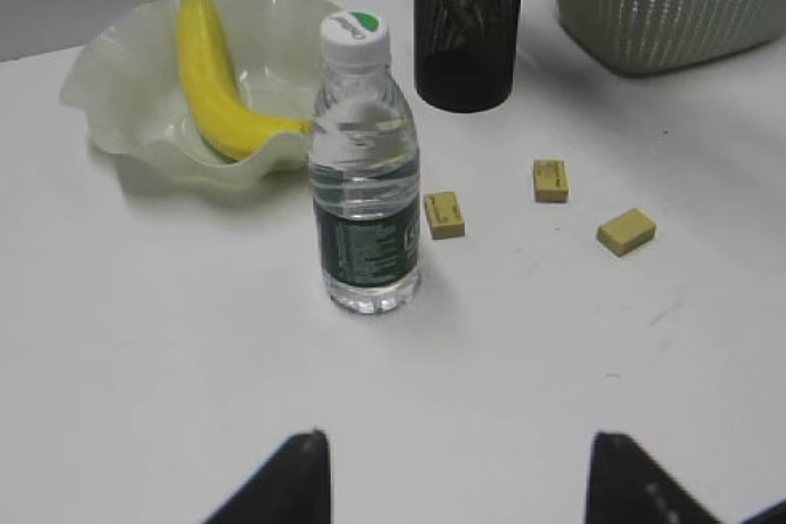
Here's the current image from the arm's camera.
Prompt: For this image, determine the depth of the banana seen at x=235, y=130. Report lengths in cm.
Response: 52.3 cm

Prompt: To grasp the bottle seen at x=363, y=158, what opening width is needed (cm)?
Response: 5.3 cm

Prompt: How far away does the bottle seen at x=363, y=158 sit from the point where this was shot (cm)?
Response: 37.1 cm

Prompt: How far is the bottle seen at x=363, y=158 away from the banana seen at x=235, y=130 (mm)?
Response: 186 mm

